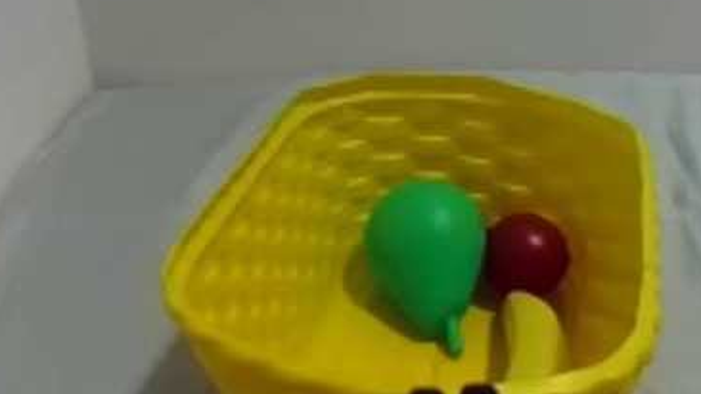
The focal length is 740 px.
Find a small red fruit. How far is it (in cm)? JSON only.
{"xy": [525, 251], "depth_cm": 38.4}
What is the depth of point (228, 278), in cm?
32.7
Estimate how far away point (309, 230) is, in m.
0.400
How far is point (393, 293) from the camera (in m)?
0.379
